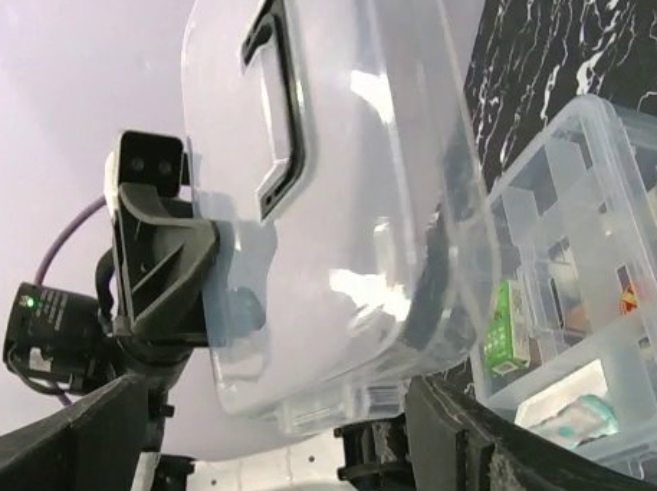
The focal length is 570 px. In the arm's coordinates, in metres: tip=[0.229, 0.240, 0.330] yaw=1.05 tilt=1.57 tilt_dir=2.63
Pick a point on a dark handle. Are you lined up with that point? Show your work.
Dark handle: at (269, 26)
Going straight down, the gripper lands: right of the image
Error right in the image ~ 0.035 m (as if seen from straight overhead; perspective puts the point's pixel left of the landing spot)
Error up in the image ~ 0.124 m
Image right, in the arm's axes = (cos(yaw), sin(yaw)) = (cos(1.05), sin(1.05)) = (0.498, 0.867)
Image up, in the arm's axes = (-sin(yaw), cos(yaw)) = (-0.867, 0.498)
Move = error right * image right + error up * image up = 0.035 * (0.498, 0.867) + 0.124 * (-0.867, 0.498) = (-0.090, 0.092) m
New position = tip + move = (0.229, 0.240) + (-0.090, 0.092) = (0.139, 0.332) m
Length of the move = sqrt((-0.090)**2 + 0.092**2) = 0.129 m
Lined up (within 0.02 m)? 0.129 >= 0.02, so no
